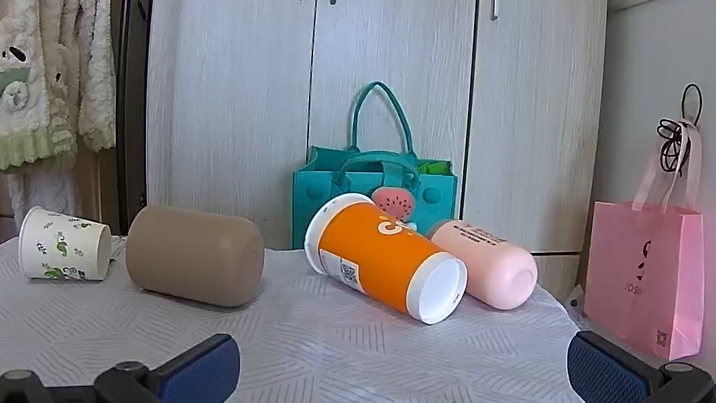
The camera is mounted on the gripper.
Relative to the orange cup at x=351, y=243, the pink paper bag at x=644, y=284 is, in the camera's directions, 19.8 in to the right, 3.9 in down and 17.7 in forward.
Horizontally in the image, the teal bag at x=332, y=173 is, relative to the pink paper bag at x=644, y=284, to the left.
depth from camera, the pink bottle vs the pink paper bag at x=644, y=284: closer
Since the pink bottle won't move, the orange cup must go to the right in the image to meet it.
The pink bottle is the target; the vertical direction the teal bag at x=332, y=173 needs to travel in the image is down.
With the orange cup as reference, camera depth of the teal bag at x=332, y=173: farther.
